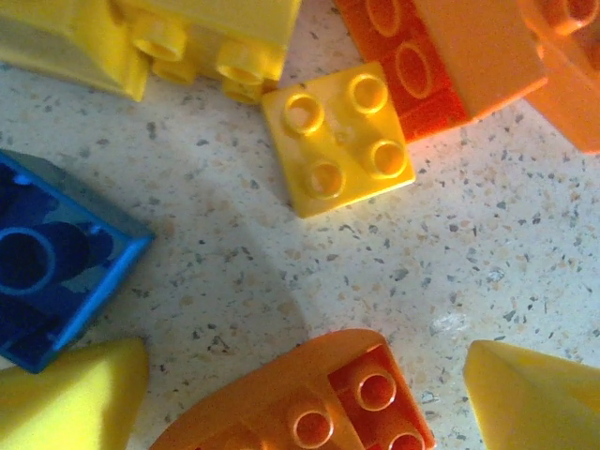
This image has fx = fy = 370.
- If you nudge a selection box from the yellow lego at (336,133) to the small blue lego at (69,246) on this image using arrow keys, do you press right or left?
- left
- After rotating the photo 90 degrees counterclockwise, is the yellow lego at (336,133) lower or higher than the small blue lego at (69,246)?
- higher
